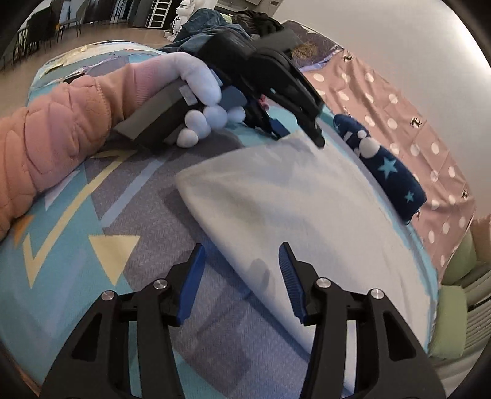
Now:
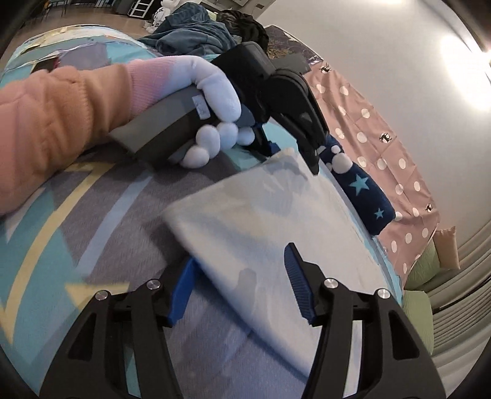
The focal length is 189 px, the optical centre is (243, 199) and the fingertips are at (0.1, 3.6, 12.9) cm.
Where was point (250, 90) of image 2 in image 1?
[235, 73]
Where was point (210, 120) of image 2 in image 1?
[197, 105]
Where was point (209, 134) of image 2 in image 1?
[194, 118]
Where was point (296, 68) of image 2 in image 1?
[278, 46]
